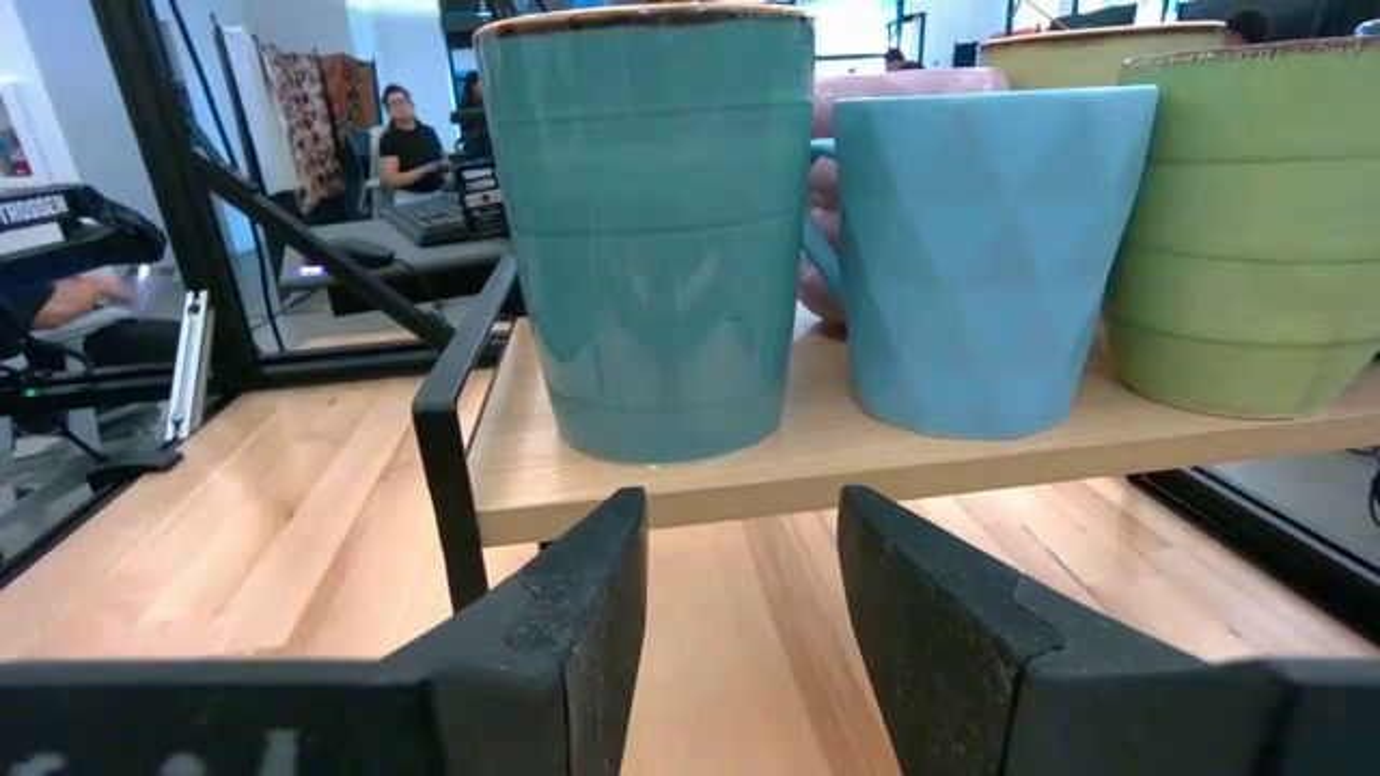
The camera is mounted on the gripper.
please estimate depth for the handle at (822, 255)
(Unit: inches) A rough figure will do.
10 in.
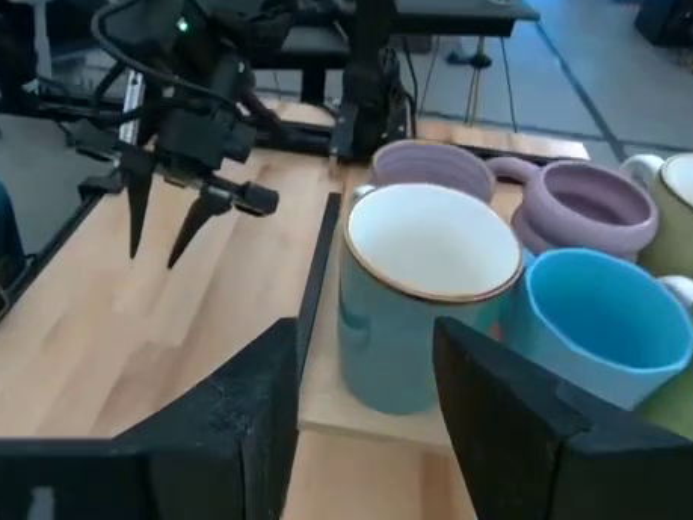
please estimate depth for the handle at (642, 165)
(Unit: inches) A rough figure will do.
14 in.
